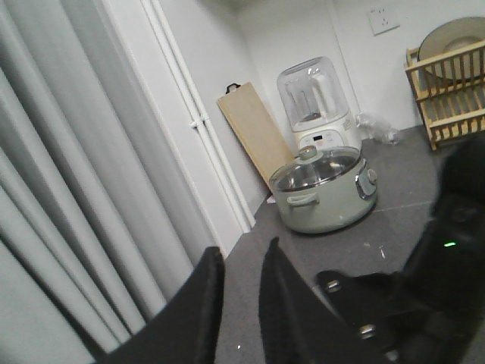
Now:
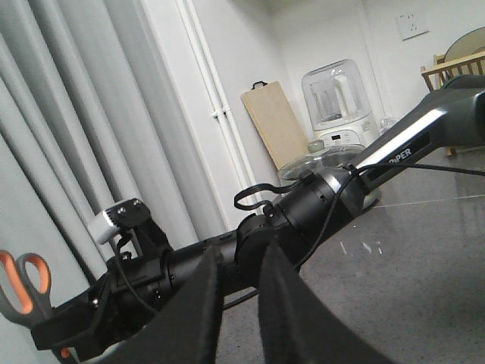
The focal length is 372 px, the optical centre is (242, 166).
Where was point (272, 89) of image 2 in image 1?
[246, 91]
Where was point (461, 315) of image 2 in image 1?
out of view
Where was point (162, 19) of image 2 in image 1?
[129, 22]
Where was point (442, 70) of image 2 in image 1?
[426, 66]
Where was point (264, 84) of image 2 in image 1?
[238, 86]
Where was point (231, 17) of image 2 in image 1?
[199, 17]
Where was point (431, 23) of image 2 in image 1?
[402, 17]
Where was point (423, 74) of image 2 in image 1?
[406, 71]
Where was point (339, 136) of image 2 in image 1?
[321, 137]
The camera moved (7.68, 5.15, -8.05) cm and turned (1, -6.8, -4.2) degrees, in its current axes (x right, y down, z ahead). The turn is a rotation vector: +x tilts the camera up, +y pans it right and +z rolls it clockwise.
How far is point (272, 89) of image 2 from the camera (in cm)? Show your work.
Match in image 1: (246, 91)
Lens distortion: small
Without the rotation = (246, 91) rotated by (-1, 6.8, 4.2) degrees = (296, 99)
Parallax in x = 296 - 272 = 24 px
Pixels from centre = 296 - 242 = 54 px
Depth = (focal length * move right - pixels from centre * move ahead) / parallax = (372 * 7.68 - 54 * (-8.05)) / 24 = (2856.96 - (-434.7)) / 24 = 3291.66 / 24 = 137.2 cm
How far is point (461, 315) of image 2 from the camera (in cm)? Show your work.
Match in image 1: out of view, so can't triangulate
Estimated depth: about 52.1 cm
